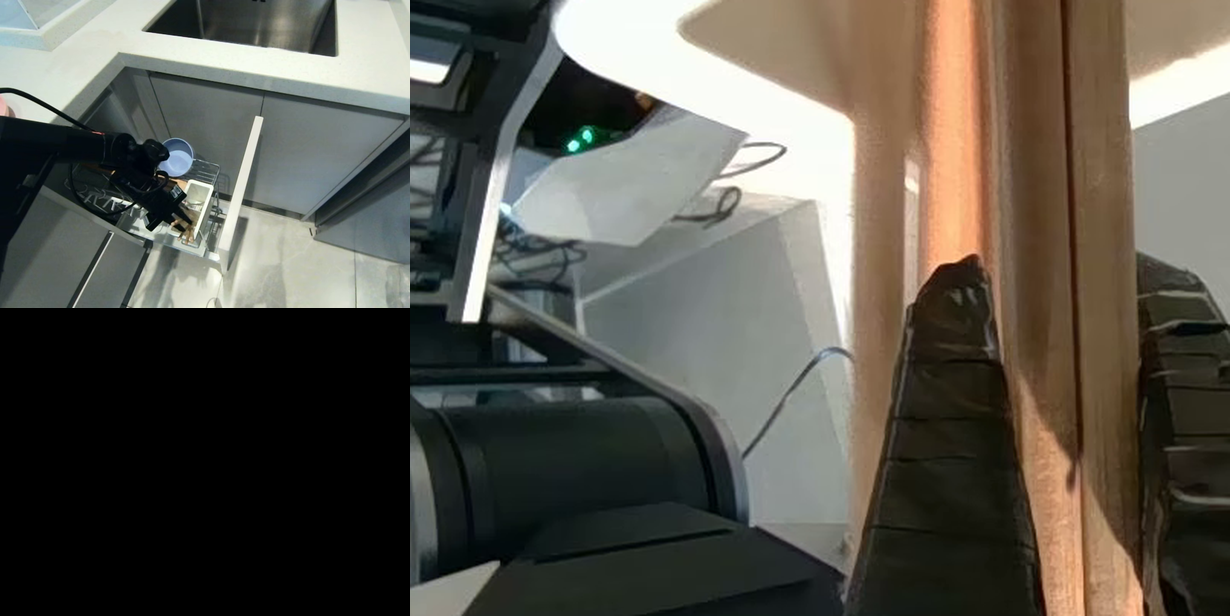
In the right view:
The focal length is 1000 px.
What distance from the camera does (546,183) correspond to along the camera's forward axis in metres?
0.88

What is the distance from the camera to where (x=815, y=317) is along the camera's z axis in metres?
1.48

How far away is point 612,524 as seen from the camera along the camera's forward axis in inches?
18.71

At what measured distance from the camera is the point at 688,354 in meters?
1.66

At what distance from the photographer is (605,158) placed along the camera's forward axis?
85.7 centimetres

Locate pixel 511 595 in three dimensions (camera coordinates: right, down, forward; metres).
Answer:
(-0.121, 0.115, 0.414)

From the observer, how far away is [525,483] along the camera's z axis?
1.573ft

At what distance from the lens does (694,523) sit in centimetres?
48.9

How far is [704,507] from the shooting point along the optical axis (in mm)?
529

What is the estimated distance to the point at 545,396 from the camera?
0.60 meters

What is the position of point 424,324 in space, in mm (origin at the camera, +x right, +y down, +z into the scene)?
(-275, 13, 751)
